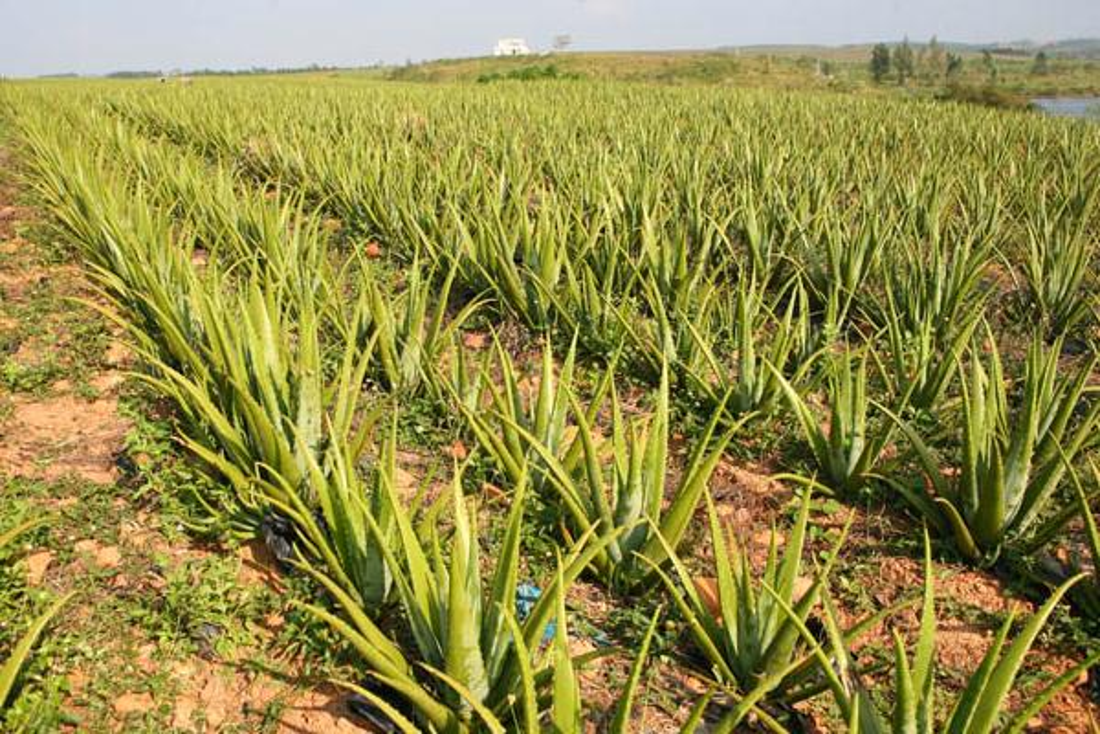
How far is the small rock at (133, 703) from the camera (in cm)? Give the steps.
Endpoints: (112, 705), (154, 701)
Actual size ≈ 9.3 cm
Size in the image = sqrt((154 - 112)^2 + (705 - 701)^2) = 42 px
Focal length ≈ 690 px
Depth = focal length * actual size / size in the image = 690 * 9.3 / 42 = 152.8 cm
